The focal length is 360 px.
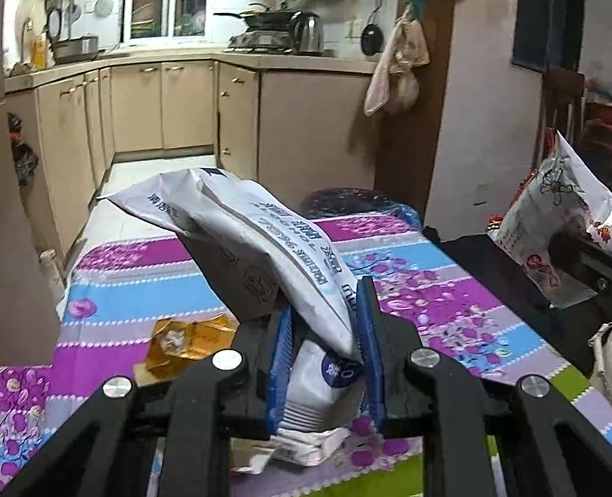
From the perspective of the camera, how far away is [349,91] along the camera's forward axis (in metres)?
1.26

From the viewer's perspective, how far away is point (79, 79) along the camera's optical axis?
136.2cm

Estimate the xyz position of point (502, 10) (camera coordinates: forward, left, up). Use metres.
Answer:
(0.985, -0.731, 0.873)

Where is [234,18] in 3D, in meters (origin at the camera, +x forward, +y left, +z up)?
(2.518, 0.623, 1.878)

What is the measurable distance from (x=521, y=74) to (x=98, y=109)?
225.4 centimetres

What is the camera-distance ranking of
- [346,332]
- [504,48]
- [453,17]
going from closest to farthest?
[346,332] → [453,17] → [504,48]

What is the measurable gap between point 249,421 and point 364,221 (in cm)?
61.9

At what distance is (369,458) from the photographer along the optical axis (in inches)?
10.94

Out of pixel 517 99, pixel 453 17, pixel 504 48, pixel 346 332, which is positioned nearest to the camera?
pixel 346 332

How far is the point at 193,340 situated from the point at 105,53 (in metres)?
2.75

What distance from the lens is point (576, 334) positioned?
861 millimetres

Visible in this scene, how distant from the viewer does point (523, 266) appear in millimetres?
164

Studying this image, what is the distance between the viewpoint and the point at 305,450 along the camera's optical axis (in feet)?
0.81

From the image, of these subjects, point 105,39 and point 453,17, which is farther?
point 105,39

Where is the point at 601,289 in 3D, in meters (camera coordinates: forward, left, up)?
(0.112, -0.120, -0.021)

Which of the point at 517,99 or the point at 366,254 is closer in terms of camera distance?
the point at 366,254

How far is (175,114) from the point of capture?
2.42m

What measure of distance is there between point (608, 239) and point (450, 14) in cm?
116.2

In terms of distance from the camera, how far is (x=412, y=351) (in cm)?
8.9

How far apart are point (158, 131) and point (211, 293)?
7.865 feet

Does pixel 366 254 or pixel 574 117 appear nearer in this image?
pixel 366 254

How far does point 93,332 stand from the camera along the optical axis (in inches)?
14.78

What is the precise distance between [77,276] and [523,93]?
161.7 centimetres
